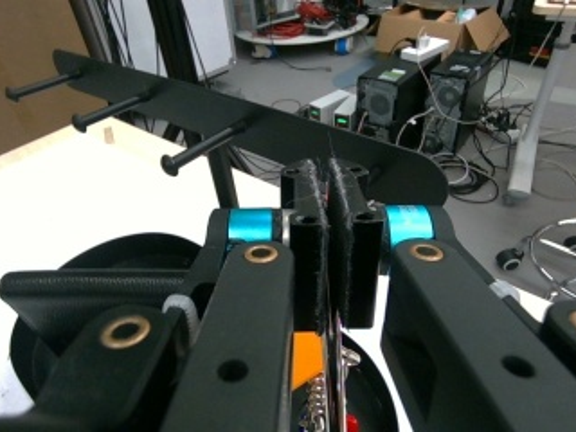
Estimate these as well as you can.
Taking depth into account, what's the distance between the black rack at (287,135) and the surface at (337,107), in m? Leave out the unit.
1.675
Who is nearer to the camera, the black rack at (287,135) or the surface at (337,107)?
black rack at (287,135)
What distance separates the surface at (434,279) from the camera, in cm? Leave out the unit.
6.7
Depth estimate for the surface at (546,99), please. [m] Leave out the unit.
1.385
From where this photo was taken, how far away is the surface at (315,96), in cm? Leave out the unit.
215.1
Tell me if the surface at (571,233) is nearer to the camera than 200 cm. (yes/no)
Yes
